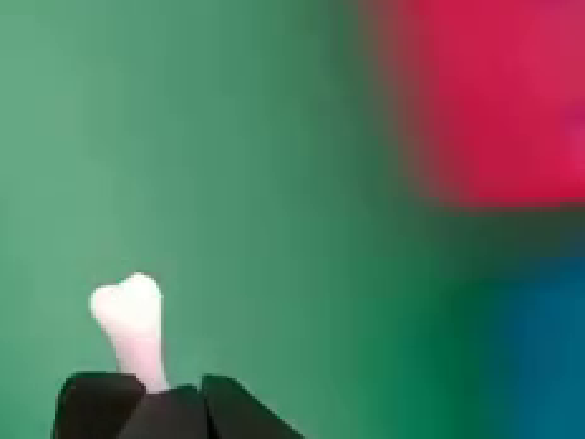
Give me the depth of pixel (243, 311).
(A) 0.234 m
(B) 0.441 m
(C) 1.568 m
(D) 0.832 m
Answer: A
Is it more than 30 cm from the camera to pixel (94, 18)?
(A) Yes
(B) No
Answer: B
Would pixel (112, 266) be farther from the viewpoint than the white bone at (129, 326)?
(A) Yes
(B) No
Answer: A
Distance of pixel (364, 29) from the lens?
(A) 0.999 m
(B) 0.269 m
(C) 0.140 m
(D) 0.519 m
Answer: B
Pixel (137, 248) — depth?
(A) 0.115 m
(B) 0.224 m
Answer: B
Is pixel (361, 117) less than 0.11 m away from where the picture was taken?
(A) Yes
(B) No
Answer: B
